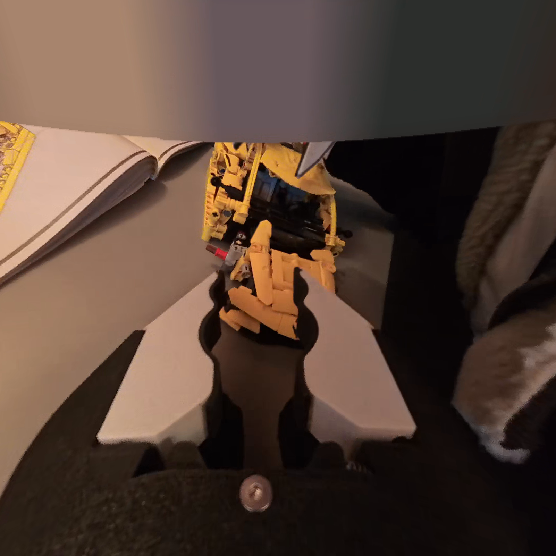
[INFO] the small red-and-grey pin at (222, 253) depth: 0.21 meters
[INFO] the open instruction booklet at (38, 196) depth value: 0.16 meters
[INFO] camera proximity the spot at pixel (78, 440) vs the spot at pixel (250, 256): the spot at pixel (78, 440)
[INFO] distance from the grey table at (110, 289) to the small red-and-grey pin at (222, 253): 0.08 meters
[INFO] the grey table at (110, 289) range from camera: 0.16 meters
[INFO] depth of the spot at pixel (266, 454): 0.15 meters
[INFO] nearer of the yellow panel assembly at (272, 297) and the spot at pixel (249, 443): the spot at pixel (249, 443)
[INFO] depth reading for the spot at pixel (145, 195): 0.23 meters
